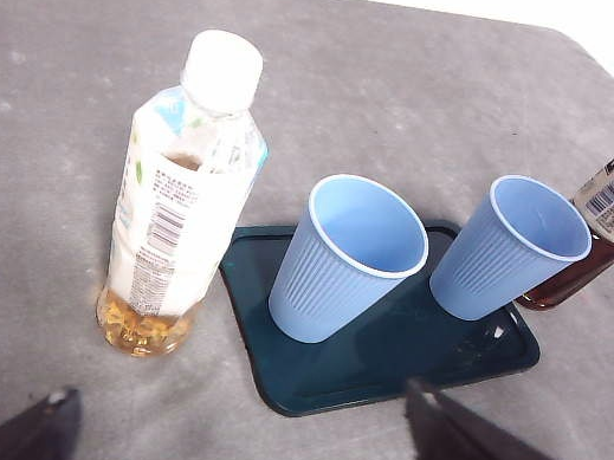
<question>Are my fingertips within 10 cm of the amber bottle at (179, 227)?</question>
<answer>nope</answer>
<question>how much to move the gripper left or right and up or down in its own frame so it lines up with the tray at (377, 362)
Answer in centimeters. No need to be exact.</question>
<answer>10 cm to the right and 14 cm down</answer>
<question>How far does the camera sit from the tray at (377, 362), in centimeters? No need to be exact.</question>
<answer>41 cm</answer>
